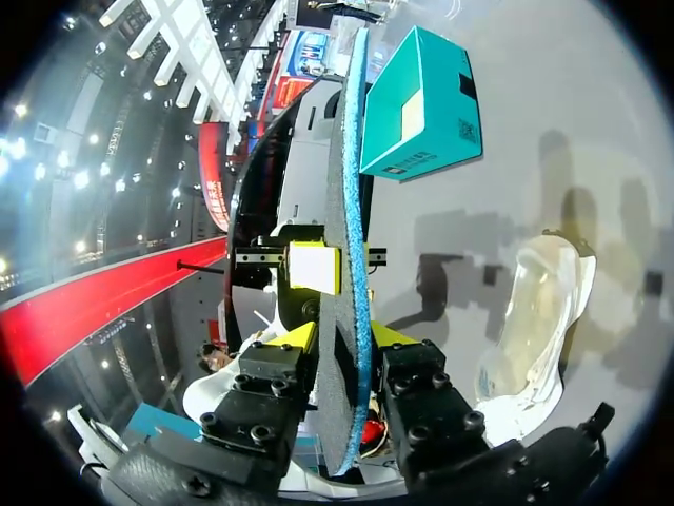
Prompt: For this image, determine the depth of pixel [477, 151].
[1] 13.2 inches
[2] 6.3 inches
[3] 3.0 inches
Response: 1

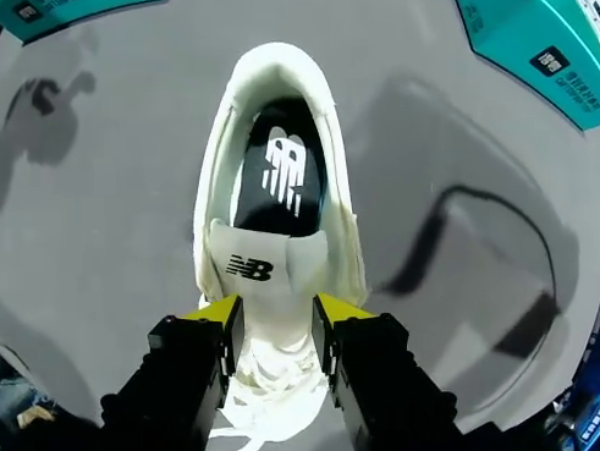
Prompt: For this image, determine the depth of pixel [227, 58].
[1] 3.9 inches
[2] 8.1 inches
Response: 2

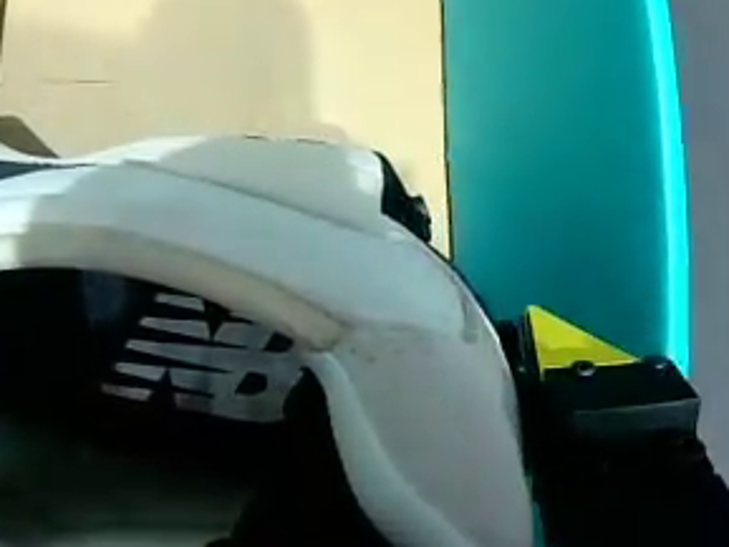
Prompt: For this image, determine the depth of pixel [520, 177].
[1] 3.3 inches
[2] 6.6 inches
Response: 2

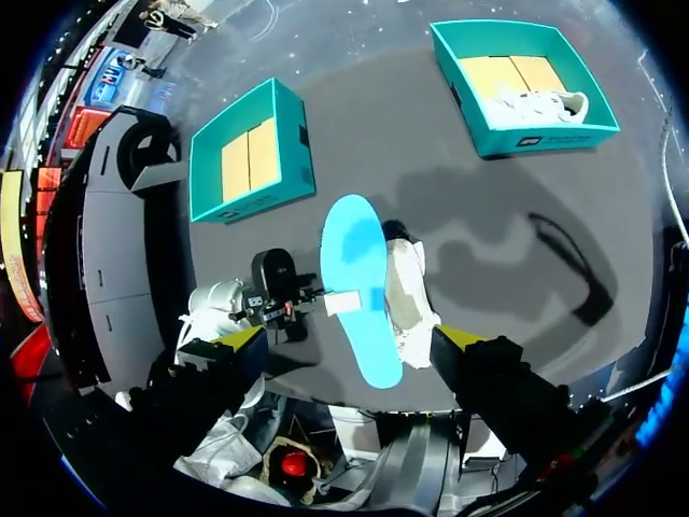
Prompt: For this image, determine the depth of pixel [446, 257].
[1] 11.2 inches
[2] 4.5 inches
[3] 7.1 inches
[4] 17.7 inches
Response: 4

